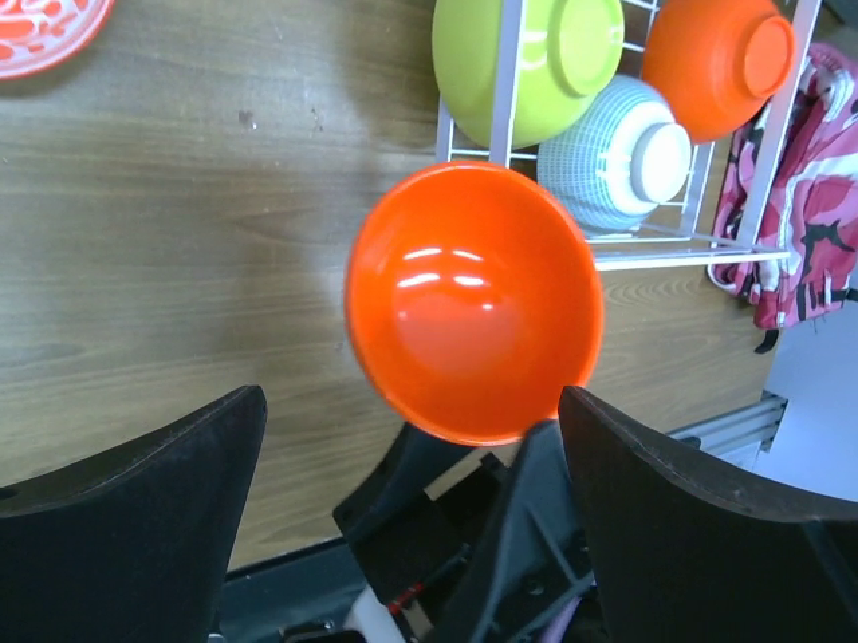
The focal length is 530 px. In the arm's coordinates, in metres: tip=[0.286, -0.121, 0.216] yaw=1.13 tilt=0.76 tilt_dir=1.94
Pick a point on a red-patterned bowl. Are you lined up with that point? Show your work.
Red-patterned bowl: at (43, 32)
Where the gripper would land if lowered vertically: (233, 263)
Gap right in the picture ≈ -0.068 m
Gap up in the picture ≈ 0.108 m
Picture right, in the arm's axes = (cos(yaw), sin(yaw)) = (cos(1.13), sin(1.13)) = (0.427, 0.904)
Picture up, in the arm's axes = (-sin(yaw), cos(yaw)) = (-0.904, 0.427)
Move = gap right × picture right + gap up × picture up = -0.068 × (0.427, 0.904) + 0.108 × (-0.904, 0.427) = (-0.127, -0.015) m
Goal = tip + move = (0.286, -0.121) + (-0.127, -0.015) = (0.159, -0.136) m
Length of the move = √((-0.127)² + (-0.015)²) = 0.128 m
Lined up (within 0.02 m)? 0.128 ≥ 0.02, so no
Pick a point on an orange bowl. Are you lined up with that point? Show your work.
Orange bowl: at (475, 308)
Where the gripper would land if lowered vertically: (233, 263)
Gap right in the picture ≈ 0.071 m
Gap up in the picture ≈ -0.004 m
Picture right, in the arm's axes = (cos(yaw), sin(yaw)) = (cos(1.13), sin(1.13)) = (0.427, 0.904)
Picture up, in the arm's axes = (-sin(yaw), cos(yaw)) = (-0.904, 0.427)
Move = gap right × picture right + gap up × picture up = 0.071 × (0.427, 0.904) + (-0.004) × (-0.904, 0.427) = (0.034, 0.062) m
Goal = tip + move = (0.286, -0.121) + (0.034, 0.062) = (0.320, -0.059) m
Length of the move = √(0.034² + 0.062²) = 0.071 m
Lined up (within 0.02 m)? 0.071 ≥ 0.02, so no
